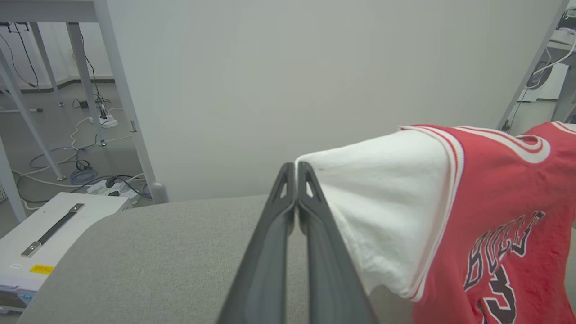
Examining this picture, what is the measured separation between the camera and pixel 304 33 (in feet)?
1.74

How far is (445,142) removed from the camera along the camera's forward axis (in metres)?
0.15

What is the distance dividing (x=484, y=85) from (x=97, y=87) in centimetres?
310.4

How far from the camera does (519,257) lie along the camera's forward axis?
0.870 feet

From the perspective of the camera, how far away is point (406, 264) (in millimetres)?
146

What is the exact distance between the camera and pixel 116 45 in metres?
0.49

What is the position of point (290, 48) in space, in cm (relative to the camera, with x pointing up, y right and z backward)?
(26.3, 0.9, -54.3)

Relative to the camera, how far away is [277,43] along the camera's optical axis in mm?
533

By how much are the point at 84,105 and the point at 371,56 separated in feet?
7.53

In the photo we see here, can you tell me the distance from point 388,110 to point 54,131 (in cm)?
206.1

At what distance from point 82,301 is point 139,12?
0.54 meters

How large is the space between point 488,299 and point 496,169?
0.565ft

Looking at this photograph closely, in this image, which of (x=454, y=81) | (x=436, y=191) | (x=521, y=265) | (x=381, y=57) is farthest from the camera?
(x=454, y=81)

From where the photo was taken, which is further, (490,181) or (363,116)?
(363,116)

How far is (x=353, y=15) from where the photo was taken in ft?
1.72

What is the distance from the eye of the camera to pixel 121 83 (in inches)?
20.88

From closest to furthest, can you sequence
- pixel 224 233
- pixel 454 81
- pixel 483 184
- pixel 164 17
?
pixel 483 184, pixel 224 233, pixel 164 17, pixel 454 81

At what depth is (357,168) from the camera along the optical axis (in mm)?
126

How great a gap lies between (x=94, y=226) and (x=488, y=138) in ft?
2.06

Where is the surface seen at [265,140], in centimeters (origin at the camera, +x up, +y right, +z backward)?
(4.3, -6.7, -66.6)

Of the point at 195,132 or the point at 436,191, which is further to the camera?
the point at 195,132

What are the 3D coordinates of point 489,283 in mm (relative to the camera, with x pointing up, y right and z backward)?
(-150, 235, -242)
